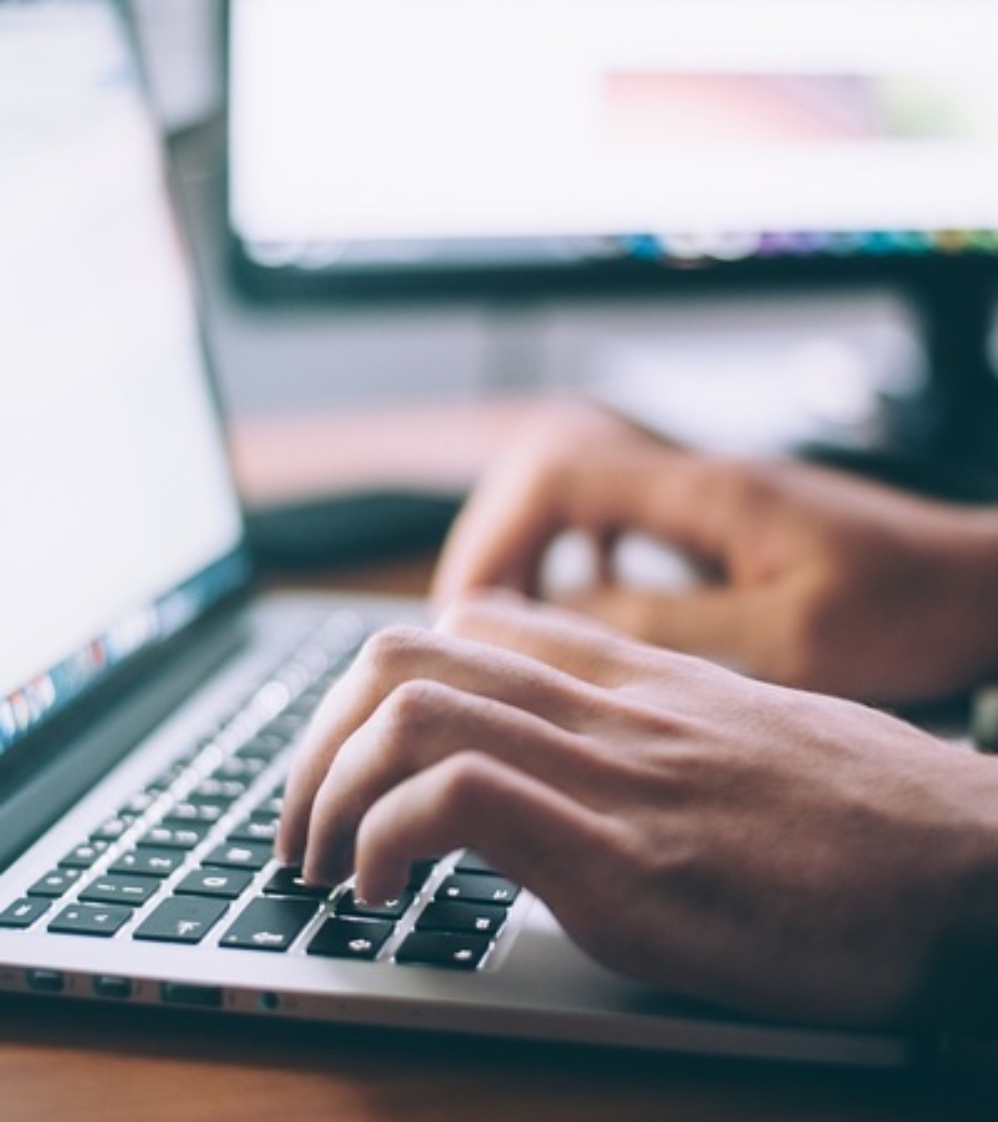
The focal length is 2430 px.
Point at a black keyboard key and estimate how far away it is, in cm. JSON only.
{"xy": [270, 923], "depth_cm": 55.0}
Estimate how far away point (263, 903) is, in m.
0.559
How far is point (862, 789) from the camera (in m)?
0.536
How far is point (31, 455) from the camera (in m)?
0.656
